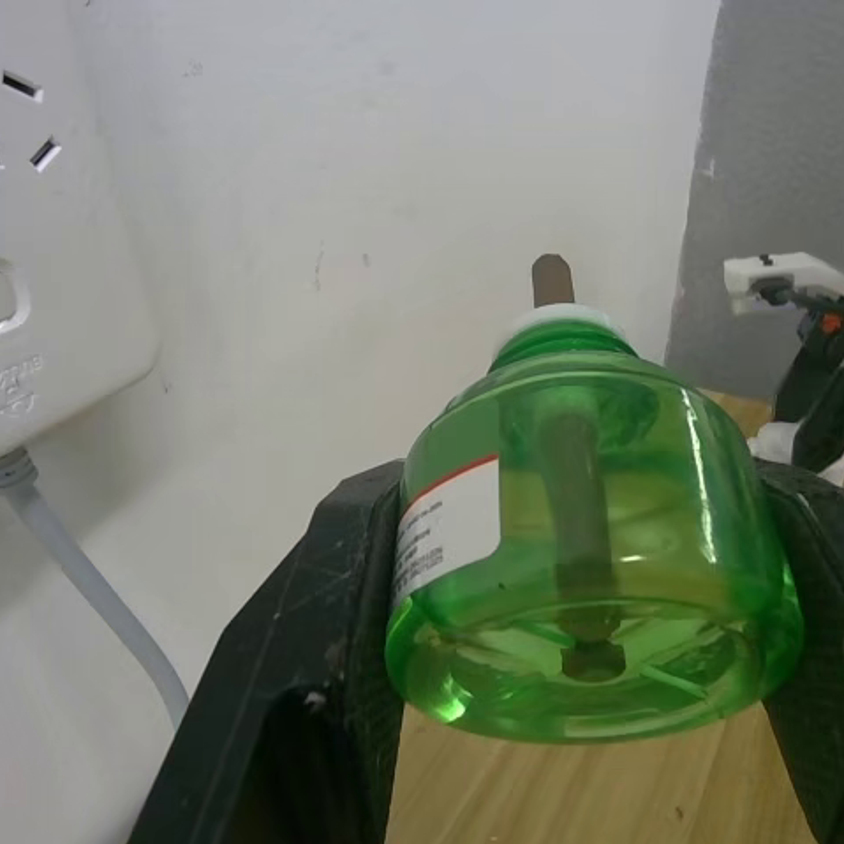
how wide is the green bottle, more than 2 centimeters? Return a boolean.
true
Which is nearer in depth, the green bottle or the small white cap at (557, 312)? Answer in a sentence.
Out of the green bottle and the small white cap at (557, 312), closest to the camera is the green bottle.
